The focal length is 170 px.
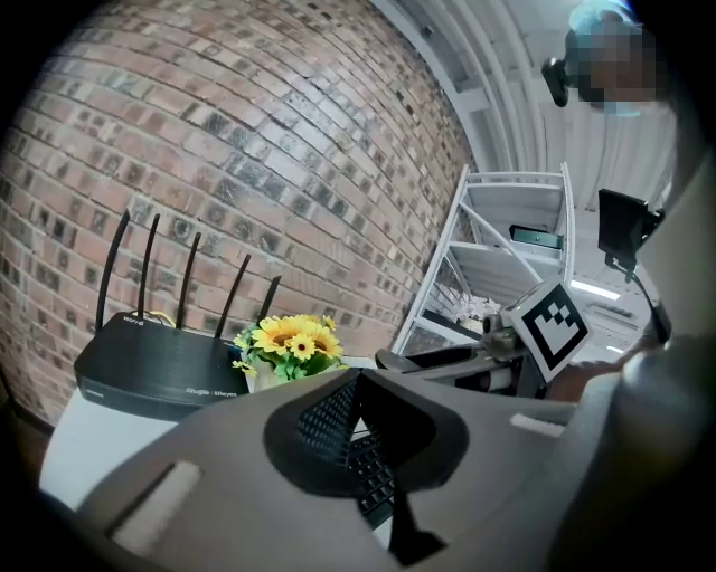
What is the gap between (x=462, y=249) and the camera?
30.52 inches

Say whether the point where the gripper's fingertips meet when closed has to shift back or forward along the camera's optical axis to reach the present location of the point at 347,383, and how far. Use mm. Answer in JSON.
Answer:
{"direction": "back", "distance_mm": 26}

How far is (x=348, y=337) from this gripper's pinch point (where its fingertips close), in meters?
0.53

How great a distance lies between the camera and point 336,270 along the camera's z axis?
0.51 m

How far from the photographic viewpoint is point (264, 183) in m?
0.33

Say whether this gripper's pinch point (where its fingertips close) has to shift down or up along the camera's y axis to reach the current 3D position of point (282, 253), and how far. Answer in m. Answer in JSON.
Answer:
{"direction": "up", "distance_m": 0.134}

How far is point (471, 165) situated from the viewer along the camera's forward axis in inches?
38.55

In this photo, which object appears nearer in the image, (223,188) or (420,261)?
(223,188)

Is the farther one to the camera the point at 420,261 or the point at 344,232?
the point at 420,261

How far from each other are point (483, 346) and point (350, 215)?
1.538ft

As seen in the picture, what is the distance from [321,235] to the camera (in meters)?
0.45

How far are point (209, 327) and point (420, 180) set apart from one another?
0.91m

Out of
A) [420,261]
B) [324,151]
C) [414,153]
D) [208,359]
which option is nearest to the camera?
[208,359]

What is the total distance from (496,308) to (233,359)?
0.89 metres

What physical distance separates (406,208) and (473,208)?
71.4 cm

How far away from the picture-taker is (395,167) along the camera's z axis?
1.805ft

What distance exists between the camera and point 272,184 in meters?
0.34

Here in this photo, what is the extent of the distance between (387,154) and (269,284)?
58.4cm

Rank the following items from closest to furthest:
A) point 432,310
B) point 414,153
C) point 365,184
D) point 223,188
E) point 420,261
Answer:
point 223,188 < point 365,184 < point 414,153 < point 420,261 < point 432,310

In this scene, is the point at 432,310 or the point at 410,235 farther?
the point at 432,310

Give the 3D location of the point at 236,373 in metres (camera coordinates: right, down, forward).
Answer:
(-0.195, 0.144, 0.220)

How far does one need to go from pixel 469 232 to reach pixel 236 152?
1.45m

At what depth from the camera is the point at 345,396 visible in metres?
0.08

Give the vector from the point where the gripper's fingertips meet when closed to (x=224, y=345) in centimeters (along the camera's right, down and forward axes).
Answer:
(-25.9, 6.2, 15.1)

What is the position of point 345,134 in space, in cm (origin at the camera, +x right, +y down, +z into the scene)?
(-3.6, -44.9, 40.3)

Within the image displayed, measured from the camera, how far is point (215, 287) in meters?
0.32

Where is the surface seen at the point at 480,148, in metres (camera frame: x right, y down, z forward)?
(1.107, -1.237, 1.060)
